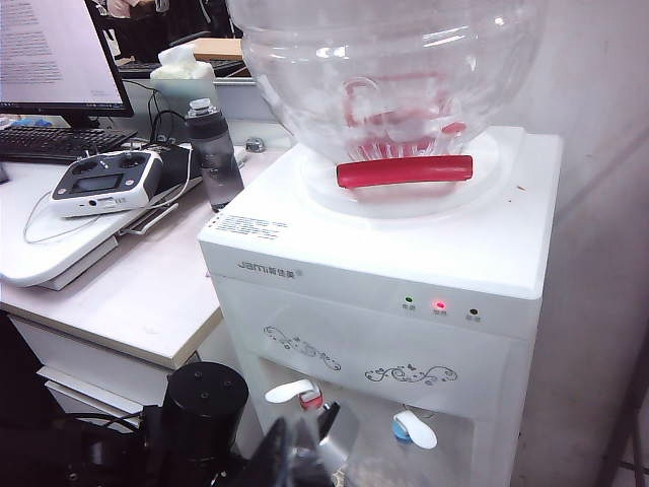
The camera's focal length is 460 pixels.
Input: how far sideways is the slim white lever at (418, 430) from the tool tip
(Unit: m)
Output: 0.084 metres to the right
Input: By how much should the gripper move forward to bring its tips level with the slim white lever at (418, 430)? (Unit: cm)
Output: 20.6 centimetres
